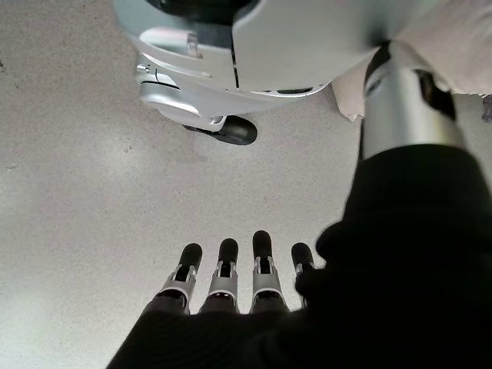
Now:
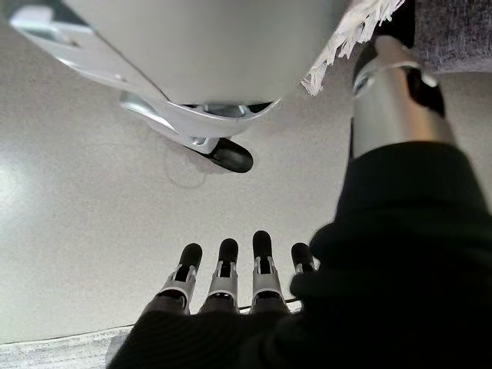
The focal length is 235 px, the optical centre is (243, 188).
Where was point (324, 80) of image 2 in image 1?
hidden
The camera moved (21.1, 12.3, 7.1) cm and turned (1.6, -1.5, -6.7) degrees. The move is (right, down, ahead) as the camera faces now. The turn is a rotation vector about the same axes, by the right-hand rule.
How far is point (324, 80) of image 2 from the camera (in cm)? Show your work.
In image 1: hidden, so can't triangulate
Depth ≈ 56.8 cm
